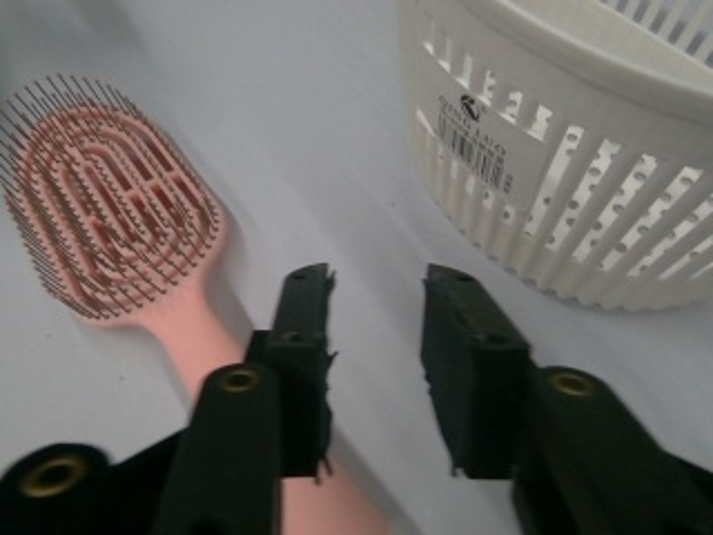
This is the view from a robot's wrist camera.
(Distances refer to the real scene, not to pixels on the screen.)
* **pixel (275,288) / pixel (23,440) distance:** 10.7 cm
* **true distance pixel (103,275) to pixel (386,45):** 17.5 cm
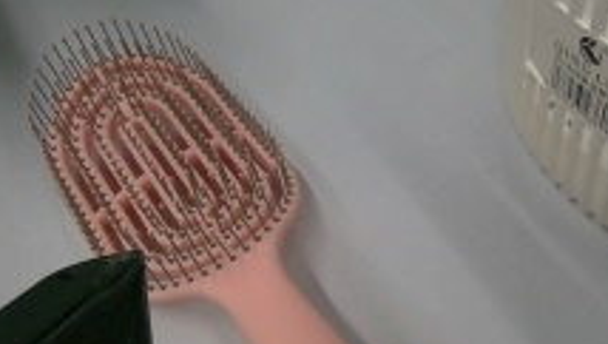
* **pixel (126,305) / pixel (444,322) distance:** 12.7 cm
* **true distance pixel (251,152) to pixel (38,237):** 8.5 cm
